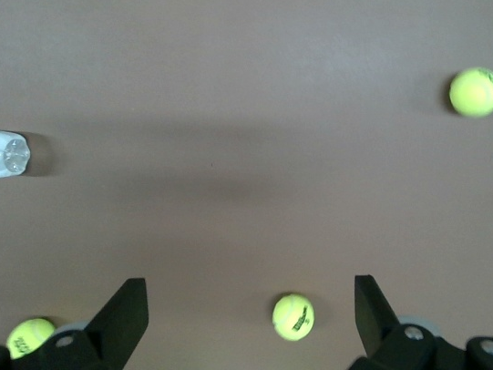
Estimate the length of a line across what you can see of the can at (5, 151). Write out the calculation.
Actual span ≈ 7.0 cm
Endpoints: (5, 131), (5, 177)
Span in the image = 177 − 131 = 46 px
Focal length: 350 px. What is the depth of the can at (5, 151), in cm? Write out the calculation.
Depth = focal length × actual span ÷ span in the image = 350 × 7.0 ÷ 46 = 53.3 cm
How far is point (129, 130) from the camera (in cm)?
57.5
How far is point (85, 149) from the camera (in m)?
0.58
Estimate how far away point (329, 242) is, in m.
0.60
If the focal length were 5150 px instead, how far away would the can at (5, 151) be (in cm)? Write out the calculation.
Depth = focal length × actual span ÷ span in the image = 5150 × 7.0 ÷ 46 = 783.7 cm
